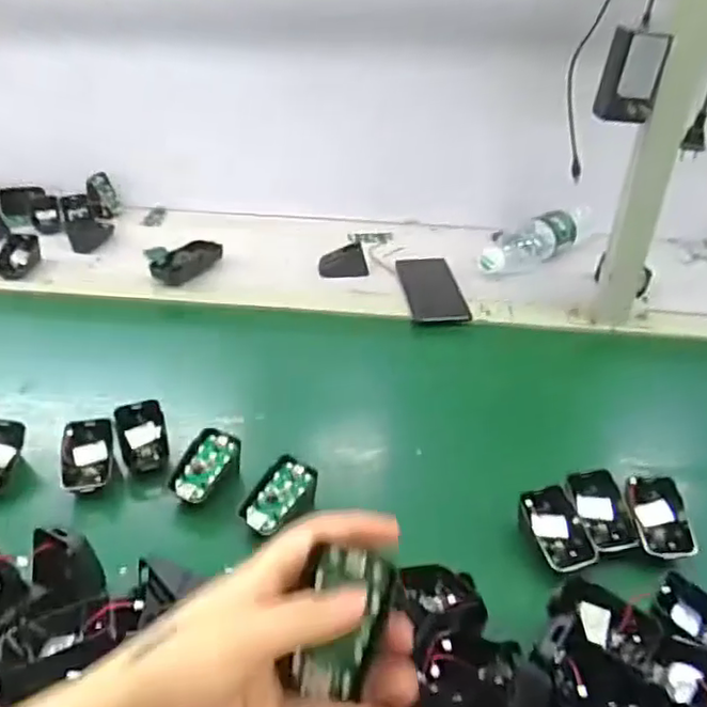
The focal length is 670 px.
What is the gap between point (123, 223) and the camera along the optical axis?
104.2 cm

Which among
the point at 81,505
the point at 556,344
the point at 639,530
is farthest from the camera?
the point at 556,344

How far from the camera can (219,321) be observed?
1.038 meters

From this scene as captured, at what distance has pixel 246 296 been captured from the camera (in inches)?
33.64

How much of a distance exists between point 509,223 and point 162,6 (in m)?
0.595

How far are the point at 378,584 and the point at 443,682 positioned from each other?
0.146 meters

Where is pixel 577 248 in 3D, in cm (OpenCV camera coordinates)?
(33.6, -15.8, 100.0)

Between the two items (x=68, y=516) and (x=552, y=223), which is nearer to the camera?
(x=68, y=516)

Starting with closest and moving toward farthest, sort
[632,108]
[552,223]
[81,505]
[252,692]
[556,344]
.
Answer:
[252,692], [81,505], [632,108], [556,344], [552,223]

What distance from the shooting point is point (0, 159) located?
1.124 m

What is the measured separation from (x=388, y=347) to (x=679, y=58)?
475mm

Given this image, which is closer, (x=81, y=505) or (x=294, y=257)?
(x=81, y=505)

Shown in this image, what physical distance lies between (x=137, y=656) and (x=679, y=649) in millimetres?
385

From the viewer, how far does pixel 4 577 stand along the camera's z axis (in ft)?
1.510

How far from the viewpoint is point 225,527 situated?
58.8cm

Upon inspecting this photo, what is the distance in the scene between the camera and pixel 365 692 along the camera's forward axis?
29.3cm

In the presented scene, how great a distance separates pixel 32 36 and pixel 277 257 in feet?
1.692

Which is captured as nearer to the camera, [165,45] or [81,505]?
[81,505]

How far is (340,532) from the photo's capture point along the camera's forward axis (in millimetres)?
321

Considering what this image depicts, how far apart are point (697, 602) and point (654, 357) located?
1.974 feet

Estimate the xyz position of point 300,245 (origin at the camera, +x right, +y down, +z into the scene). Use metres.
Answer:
(-0.082, -0.168, 1.033)

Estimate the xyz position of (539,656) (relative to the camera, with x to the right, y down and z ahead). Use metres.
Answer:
(0.116, 0.188, 0.413)

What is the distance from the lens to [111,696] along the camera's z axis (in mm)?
247
